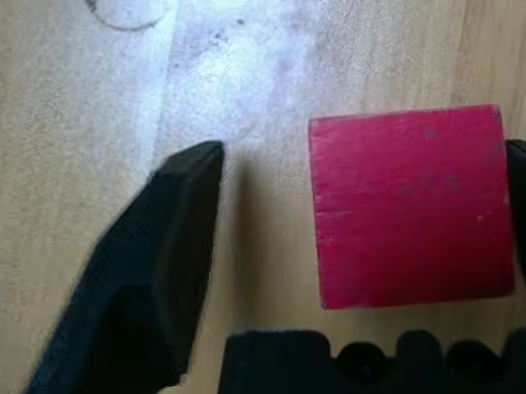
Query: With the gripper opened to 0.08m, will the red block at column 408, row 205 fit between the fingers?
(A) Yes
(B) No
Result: A
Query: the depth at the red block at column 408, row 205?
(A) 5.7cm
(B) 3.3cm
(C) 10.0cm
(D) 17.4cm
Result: C
